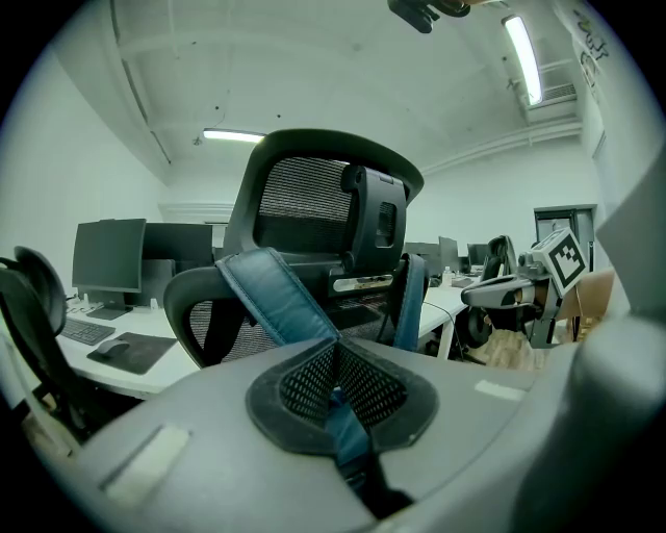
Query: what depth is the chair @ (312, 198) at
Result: Approx. 7.6 in
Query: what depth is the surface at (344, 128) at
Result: Approx. 80.0 in
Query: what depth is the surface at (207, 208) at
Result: Approx. 86.3 in
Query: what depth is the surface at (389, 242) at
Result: Approx. 6.9 in
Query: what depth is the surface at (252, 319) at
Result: Approx. 8.4 in
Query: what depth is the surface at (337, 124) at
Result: Approx. 77.1 in
